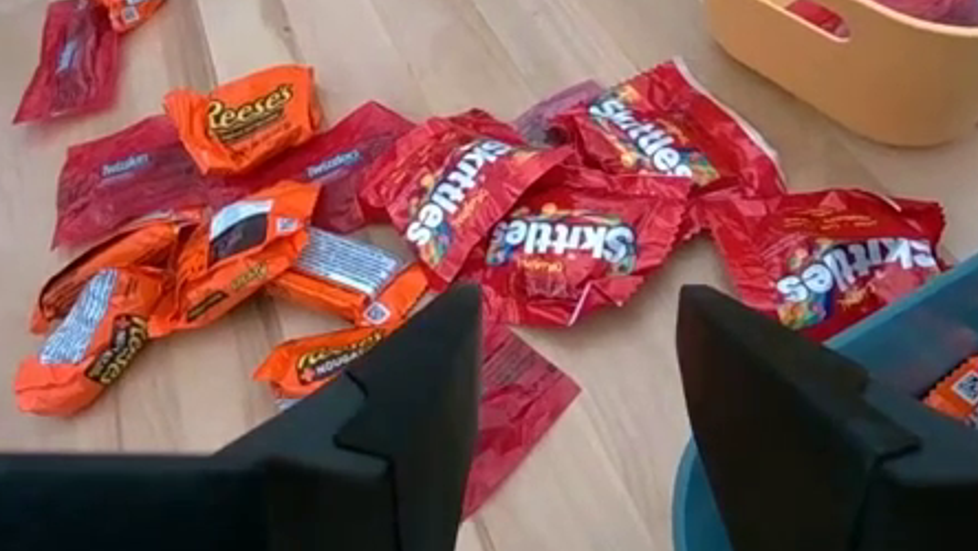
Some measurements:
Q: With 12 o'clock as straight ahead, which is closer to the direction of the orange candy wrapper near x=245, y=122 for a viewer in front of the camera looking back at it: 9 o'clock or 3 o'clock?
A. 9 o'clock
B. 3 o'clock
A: B
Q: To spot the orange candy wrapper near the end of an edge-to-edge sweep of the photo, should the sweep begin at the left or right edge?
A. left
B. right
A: B
